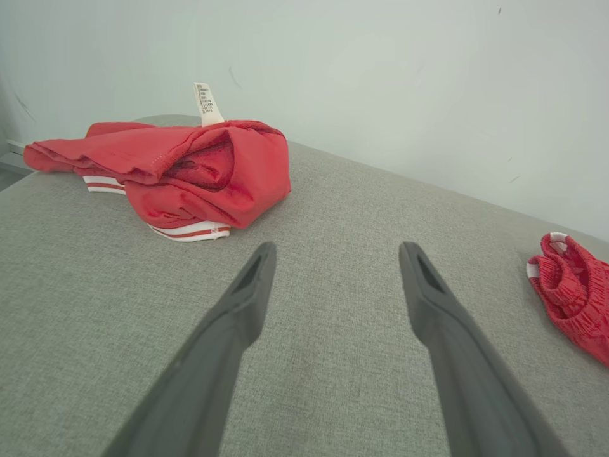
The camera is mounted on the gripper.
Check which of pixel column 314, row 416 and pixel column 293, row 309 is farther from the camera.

Pixel column 293, row 309.

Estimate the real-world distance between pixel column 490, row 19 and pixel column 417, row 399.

Approx. 0.528m.

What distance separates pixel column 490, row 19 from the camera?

Approx. 0.423m.

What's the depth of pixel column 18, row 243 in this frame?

Approx. 0.229m.

